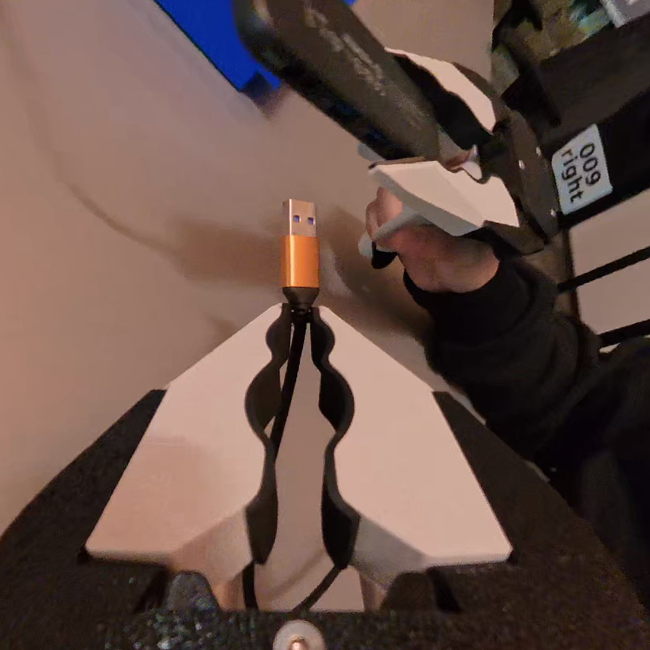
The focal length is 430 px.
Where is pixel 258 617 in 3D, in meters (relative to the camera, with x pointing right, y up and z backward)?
(-0.009, -0.036, -0.050)

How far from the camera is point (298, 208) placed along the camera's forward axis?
0.514ft

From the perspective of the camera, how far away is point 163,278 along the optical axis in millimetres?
238

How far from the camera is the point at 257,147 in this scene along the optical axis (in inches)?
13.10

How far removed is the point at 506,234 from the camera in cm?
22.2

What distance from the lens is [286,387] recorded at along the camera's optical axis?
0.163m

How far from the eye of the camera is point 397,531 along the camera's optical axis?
0.066 m

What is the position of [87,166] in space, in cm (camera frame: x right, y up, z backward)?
(-13.0, 8.4, -23.1)

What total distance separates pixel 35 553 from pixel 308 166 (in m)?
0.353

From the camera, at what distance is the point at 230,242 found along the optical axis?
281 mm

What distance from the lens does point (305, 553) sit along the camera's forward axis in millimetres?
236

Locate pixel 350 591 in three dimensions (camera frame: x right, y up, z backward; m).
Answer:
(0.014, -0.160, -0.247)

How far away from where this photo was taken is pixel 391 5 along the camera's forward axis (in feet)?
2.119
